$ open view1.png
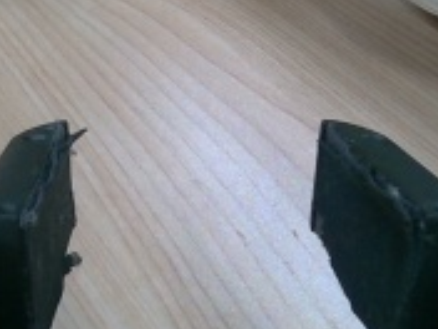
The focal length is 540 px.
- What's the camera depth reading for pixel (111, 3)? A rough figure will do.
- The depth is 25 cm.
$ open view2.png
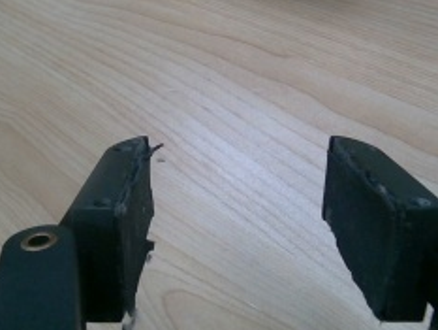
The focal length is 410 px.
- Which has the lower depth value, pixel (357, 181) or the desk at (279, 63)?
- Pixel (357, 181) is closer to the camera.
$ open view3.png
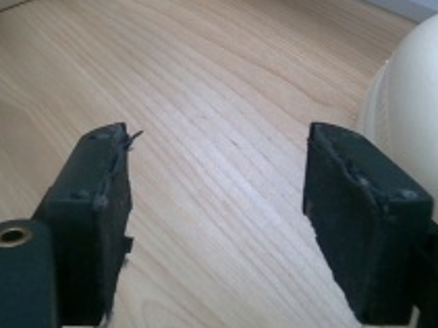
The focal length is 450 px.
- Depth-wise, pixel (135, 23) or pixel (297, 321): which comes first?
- Pixel (297, 321) is nearer.
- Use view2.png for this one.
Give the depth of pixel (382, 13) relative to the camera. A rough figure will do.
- The camera is 21 cm from pixel (382, 13).
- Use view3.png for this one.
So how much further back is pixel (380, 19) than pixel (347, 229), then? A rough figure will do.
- Close to 17 cm.
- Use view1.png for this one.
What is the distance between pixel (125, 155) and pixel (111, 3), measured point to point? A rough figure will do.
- Looks like 9 cm.
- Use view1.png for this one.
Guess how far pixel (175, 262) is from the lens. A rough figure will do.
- The camera is 18 cm from pixel (175, 262).
